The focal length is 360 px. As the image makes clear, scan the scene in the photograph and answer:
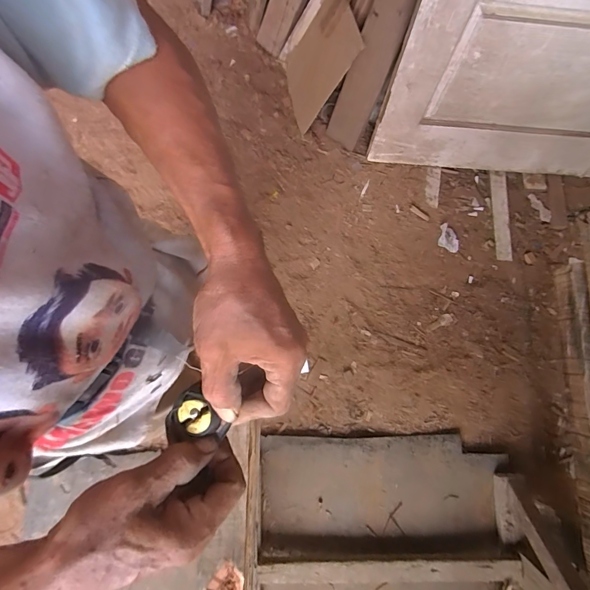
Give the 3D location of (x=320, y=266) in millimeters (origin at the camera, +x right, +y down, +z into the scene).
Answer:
(96, -108, 1287)

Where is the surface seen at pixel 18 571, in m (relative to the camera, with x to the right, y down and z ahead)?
(-0.161, 0.161, 0.221)

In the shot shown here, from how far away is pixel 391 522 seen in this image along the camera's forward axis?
1.09 m

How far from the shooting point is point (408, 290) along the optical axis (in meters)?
1.26

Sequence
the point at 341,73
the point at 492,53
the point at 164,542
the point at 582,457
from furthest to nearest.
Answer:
the point at 341,73 > the point at 492,53 > the point at 582,457 > the point at 164,542

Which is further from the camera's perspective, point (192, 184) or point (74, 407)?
point (74, 407)

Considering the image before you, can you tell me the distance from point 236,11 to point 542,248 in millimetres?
1572

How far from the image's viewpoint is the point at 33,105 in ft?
0.67

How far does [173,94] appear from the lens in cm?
25.9

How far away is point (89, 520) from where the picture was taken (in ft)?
0.74

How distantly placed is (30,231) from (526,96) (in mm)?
1266

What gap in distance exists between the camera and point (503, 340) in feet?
3.98

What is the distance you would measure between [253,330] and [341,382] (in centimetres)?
100.6

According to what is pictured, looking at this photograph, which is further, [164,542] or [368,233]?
[368,233]

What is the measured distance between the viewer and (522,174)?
129.2 cm

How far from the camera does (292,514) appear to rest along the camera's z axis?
3.671 ft

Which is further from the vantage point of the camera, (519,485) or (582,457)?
(519,485)

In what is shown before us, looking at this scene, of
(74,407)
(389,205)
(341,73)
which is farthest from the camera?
(389,205)

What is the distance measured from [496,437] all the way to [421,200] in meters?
0.84

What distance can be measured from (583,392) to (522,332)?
2.895ft

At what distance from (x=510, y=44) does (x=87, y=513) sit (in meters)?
1.22

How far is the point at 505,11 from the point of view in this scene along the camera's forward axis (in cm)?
80.0

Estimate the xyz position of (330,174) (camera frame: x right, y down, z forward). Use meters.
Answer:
(0.135, -0.457, 1.325)
